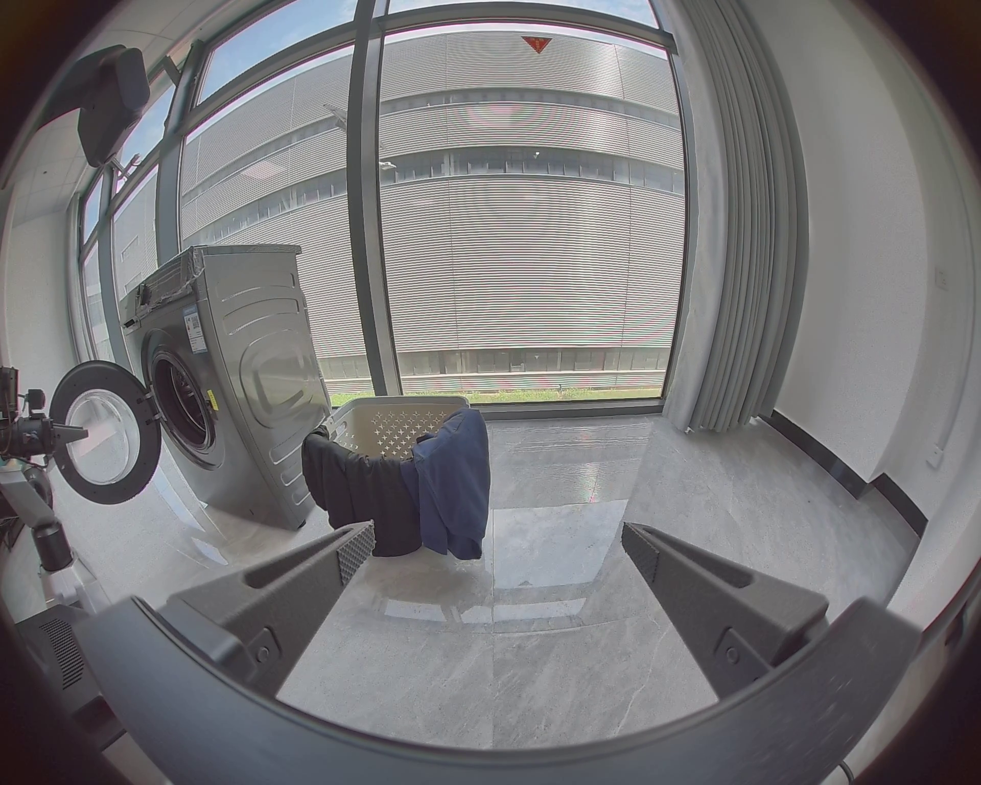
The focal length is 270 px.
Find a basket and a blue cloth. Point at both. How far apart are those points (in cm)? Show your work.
Basket: pixel (369, 426), depth ≈ 77.9 cm
Blue cloth: pixel (447, 472), depth ≈ 50.8 cm
Offset across the image ≈ 29.6 cm
Depth offset = 77.9 - 50.8 = 27.1 cm
Distance = √(offset across the image² + depth offset²) = √(29.6² + 27.1²) = 40.1 cm
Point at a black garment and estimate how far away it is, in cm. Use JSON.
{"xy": [352, 486], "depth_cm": 53.4}
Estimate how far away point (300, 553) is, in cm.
6.3
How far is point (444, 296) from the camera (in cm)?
114.6
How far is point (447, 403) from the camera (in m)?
0.753
